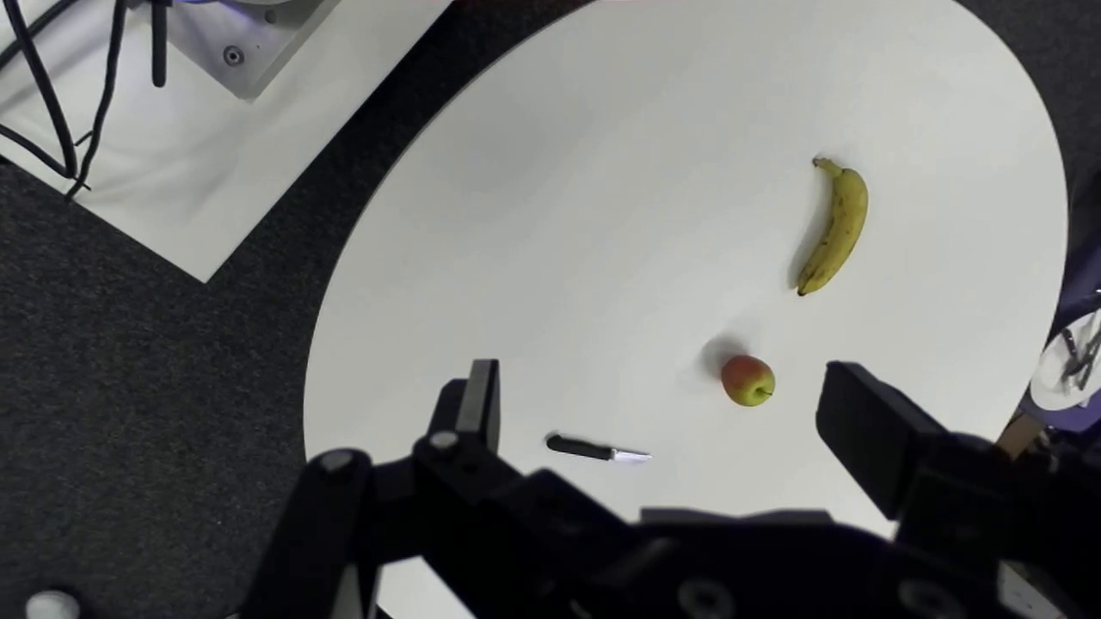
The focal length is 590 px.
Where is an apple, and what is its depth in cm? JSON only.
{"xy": [747, 375], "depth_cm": 79.7}
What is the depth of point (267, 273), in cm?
135.6
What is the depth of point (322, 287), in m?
1.401
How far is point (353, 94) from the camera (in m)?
0.561
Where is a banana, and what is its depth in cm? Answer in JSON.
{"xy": [831, 252], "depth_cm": 77.3}
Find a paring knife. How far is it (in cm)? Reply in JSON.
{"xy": [568, 445], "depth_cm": 83.1}
